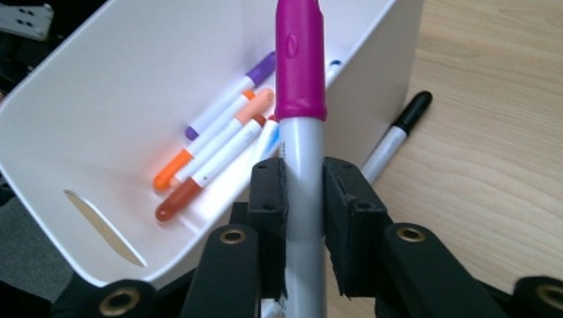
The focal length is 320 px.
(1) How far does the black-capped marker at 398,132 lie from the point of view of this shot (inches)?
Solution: 10.4 in, roughly.
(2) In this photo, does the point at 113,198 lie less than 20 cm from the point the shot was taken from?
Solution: no
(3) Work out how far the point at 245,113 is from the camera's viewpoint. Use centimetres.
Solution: Somewhere near 30.8 cm.
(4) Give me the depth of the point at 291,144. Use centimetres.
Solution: Close to 9.4 cm.
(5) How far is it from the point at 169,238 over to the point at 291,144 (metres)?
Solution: About 0.208 m.
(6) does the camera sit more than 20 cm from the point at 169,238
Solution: yes
